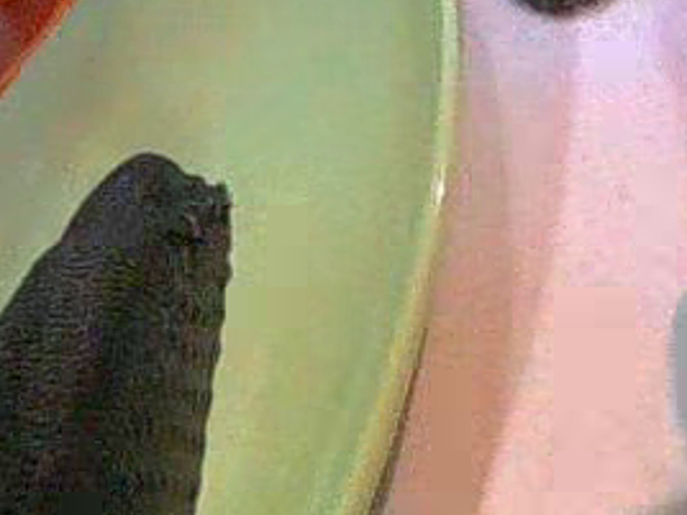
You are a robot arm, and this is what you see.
Does the spot at (678,475) fall at a range of less than 20 cm from the camera? Write 1 for yes and 0 for no. 1
The spot at (598,229) — depth? Answer in a sentence. By my estimate, the spot at (598,229) is 13.9 cm from the camera.
Distance from the spot at (173,406) to the spot at (367,37)? Answer in a sentence. The spot at (367,37) and the spot at (173,406) sit about 11.0 cm from each other.
What's the camera's distance to the spot at (367,37)? Answer in a sentence. The camera sees the spot at (367,37) at a depth of 18.3 cm.
